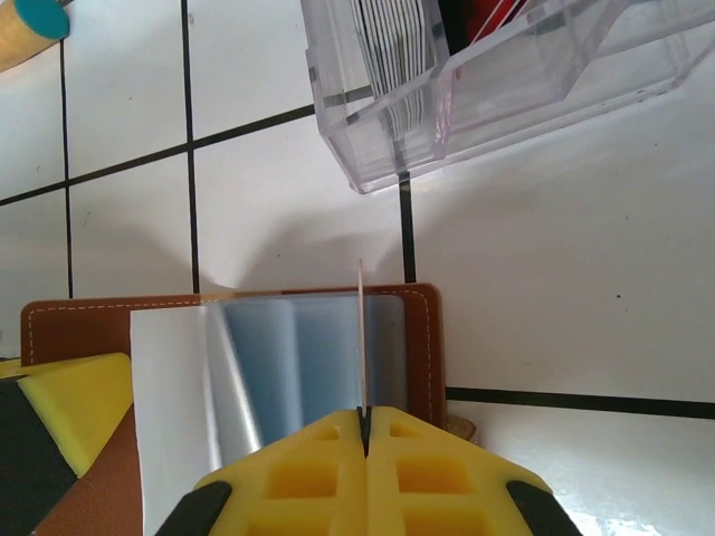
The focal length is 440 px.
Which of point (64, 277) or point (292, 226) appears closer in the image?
point (292, 226)

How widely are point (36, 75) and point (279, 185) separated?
0.658ft

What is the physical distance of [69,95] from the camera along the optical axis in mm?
240

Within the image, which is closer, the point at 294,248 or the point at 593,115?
the point at 593,115

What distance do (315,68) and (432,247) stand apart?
80 millimetres

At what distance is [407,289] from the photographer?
140 millimetres

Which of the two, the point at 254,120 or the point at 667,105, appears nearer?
the point at 667,105

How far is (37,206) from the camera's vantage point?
0.844 ft

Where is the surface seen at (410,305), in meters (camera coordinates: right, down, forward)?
(0.017, 0.010, 0.138)

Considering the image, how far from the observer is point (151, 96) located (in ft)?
0.675

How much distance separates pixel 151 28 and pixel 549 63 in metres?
0.182

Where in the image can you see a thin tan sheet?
(361, 335)

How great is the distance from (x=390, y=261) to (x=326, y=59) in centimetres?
7.7

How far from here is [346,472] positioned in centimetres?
6.6

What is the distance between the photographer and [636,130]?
4.40 inches

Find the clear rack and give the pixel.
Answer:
(536, 78)

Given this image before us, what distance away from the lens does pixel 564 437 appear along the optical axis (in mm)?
120

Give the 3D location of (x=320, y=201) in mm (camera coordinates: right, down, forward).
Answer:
(-13, -26, 159)

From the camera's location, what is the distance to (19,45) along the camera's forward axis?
0.783ft

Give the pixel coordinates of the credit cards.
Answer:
[393,61]
